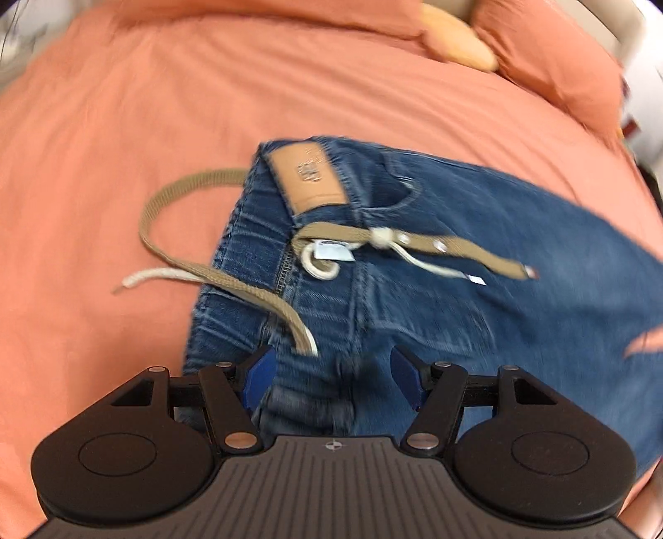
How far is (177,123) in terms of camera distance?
26.1cm

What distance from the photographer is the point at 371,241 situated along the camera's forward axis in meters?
0.238

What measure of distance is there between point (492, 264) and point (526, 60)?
66.3 centimetres

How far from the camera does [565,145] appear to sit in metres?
0.480

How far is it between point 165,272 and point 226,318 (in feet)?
0.190

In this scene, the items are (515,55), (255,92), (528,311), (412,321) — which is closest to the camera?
(412,321)

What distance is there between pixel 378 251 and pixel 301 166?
96mm

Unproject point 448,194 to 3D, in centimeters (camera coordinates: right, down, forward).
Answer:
(12.0, -8.6, 29.4)

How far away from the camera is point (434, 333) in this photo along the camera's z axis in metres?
0.220

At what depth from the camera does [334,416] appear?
0.171 meters

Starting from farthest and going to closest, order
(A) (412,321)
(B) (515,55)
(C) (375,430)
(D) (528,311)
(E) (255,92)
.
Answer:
(B) (515,55) → (E) (255,92) → (D) (528,311) → (A) (412,321) → (C) (375,430)

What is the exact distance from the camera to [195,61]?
1.036 feet

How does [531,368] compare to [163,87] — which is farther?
[163,87]

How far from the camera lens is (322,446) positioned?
0.060 metres

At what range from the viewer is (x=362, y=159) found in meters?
0.271

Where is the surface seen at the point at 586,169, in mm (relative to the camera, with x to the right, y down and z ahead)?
(557, -238, 473)

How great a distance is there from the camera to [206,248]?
0.706 ft

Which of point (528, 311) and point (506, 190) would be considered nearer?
point (528, 311)

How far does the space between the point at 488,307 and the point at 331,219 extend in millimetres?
157

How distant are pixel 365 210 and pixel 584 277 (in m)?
0.326

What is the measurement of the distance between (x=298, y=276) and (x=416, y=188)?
0.147m

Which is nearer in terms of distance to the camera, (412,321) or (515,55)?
(412,321)

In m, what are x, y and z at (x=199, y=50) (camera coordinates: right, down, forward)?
(-0.192, -0.332, 0.329)
